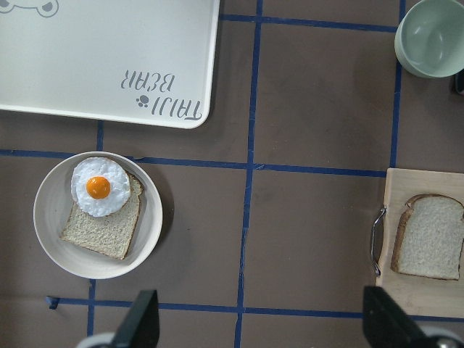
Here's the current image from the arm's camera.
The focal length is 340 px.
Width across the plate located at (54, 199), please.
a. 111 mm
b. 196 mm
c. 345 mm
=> b.
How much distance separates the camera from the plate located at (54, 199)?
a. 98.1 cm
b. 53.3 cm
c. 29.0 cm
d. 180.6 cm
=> b.
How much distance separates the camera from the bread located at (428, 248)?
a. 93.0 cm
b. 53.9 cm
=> b.
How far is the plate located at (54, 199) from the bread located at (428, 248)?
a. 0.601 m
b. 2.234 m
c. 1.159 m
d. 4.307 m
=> a.
